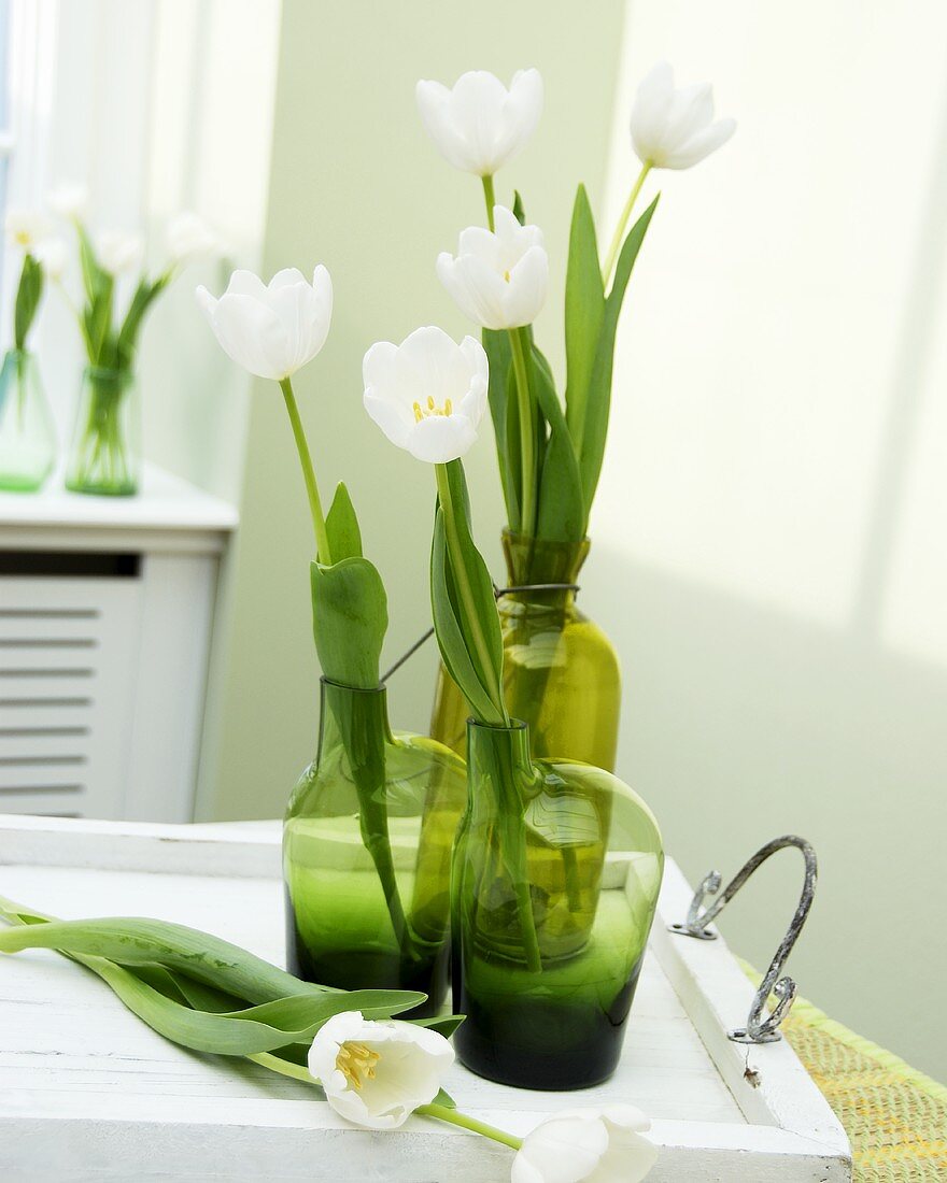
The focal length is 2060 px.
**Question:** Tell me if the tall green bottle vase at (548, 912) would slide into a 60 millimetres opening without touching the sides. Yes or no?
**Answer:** no

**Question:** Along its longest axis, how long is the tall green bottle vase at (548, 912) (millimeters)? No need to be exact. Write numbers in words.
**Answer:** one hundred sixty-seven millimetres

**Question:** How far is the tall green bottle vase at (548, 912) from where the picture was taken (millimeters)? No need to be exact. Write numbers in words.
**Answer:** nine hundred forty-seven millimetres

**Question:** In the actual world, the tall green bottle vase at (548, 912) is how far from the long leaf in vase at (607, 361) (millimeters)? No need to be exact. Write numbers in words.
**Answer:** two hundred ninety millimetres

